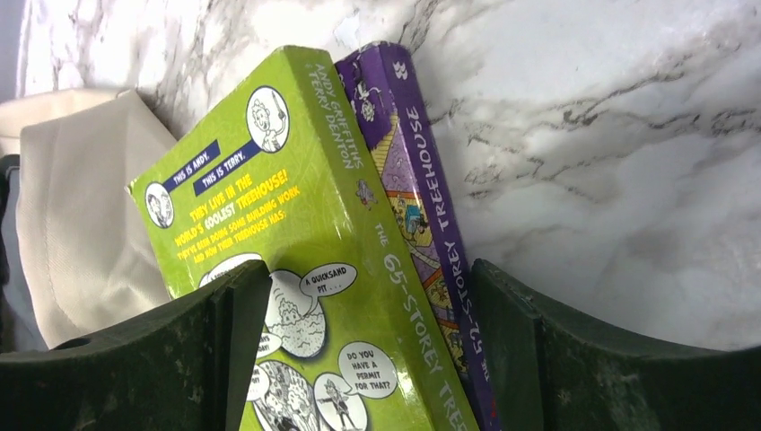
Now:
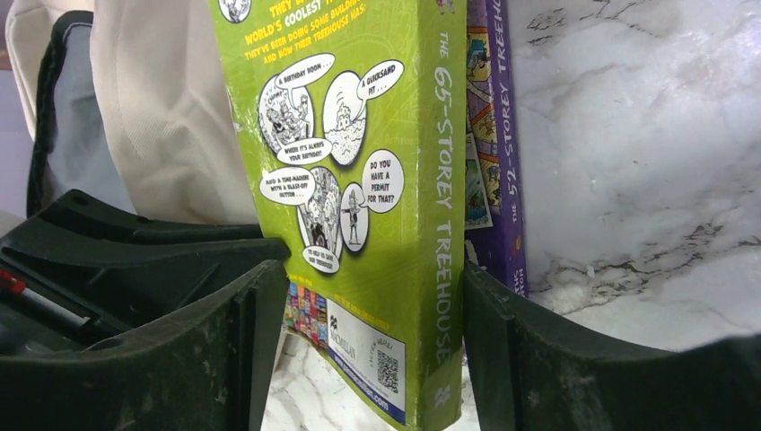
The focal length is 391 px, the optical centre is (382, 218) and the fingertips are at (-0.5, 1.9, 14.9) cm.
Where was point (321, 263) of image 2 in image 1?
out of view
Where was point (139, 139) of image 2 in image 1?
[74, 308]
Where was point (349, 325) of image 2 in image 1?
out of view
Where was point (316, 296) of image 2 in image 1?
out of view
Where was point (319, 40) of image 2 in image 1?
[240, 241]
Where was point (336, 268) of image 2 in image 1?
out of view
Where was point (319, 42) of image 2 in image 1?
[241, 243]
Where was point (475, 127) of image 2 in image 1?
[427, 292]
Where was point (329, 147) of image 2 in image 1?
[278, 341]
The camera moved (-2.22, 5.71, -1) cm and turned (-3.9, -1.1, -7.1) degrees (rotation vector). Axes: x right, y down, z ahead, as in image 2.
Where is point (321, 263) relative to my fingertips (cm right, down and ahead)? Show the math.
Match in image 1: out of view, so can't triangulate
Depth ≈ 17.5 cm
Right of the camera = (x - centre x) * depth / focal length = (321 - 382) * 17.5 / 391 = -2.7 cm
Down from the camera = (y - centre y) * depth / focal length = (263 - 218) * 17.5 / 391 = 2.0 cm
From the fingertips = (right, down, depth) - fingertips = (-2.7, 2.0, 17.5) - (-0.5, 1.9, 14.9) = (-2.2, 0.1, 2.6) cm
Between the fingers? no
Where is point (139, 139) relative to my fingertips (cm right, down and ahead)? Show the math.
Match in image 1: (74, 308)
Lens distortion: small
With the camera's turn undone = (74, 308) rotated by (3.9, 1.1, 7.1) degrees = (82, 242)
Shift in y = 242 - 139 = 103 px
Pixels from centre = 242 - 218 = 24 px
Depth = (focal length * move down - pixels from centre * move ahead) / shift = (391 * 5.71 - 24 * (-1)) / 103 = (2232.61 - (-24)) / 103 = 2256.61 / 103 = 21.9 cm
Right of the camera ≈ -13.8 cm
Down from the camera ≈ -4.4 cm
From the fingertips = (right, down, depth) - fingertips = (-13.8, -4.4, 21.9) - (-0.5, 1.9, 14.9) = (-13.3, -6.3, 7.0) cm
Between the fingers? no
